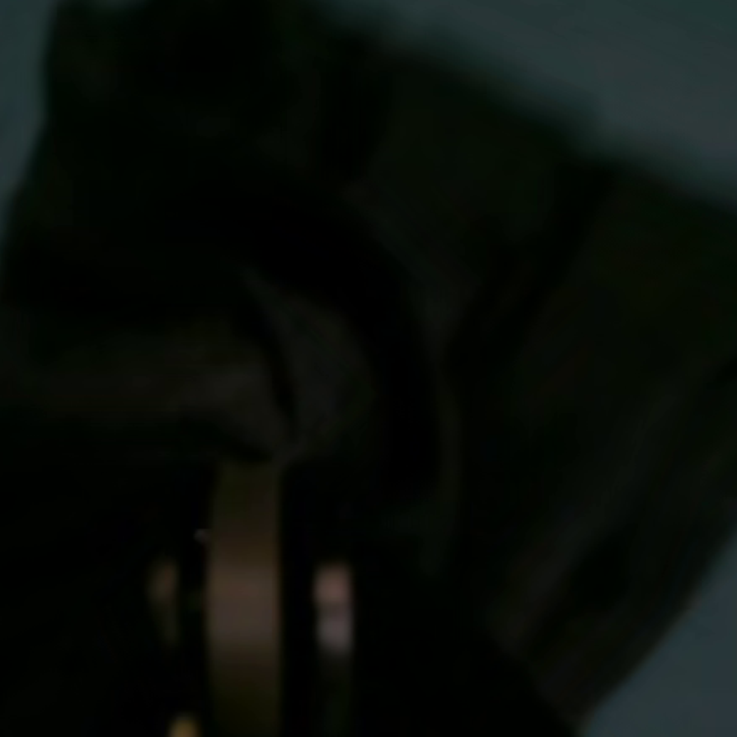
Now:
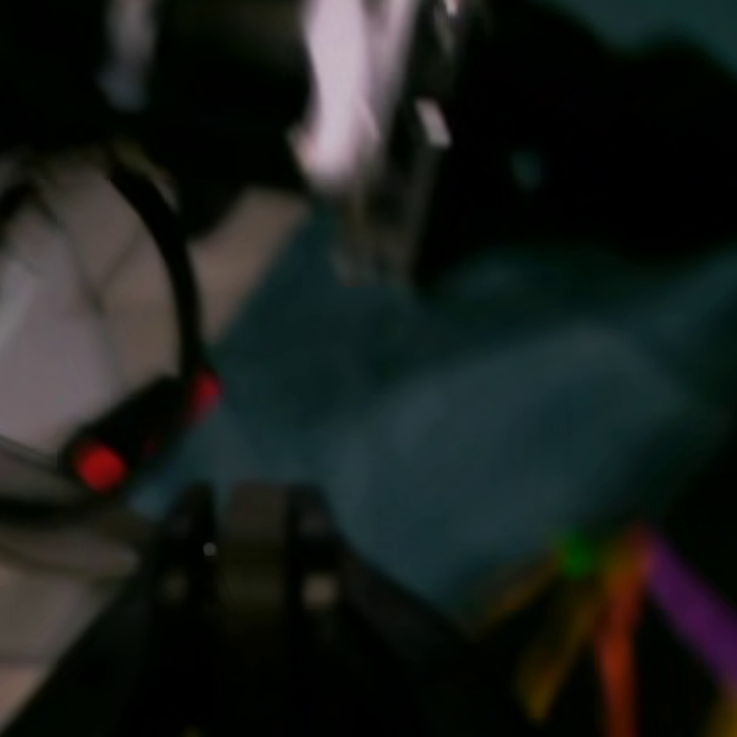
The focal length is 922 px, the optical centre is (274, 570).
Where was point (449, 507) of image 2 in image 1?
out of view
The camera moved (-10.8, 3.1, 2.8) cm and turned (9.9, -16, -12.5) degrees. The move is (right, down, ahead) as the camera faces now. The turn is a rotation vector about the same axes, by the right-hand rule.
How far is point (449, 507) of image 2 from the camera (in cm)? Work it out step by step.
In image 1: out of view, so can't triangulate
Estimated depth ≈ 29.3 cm
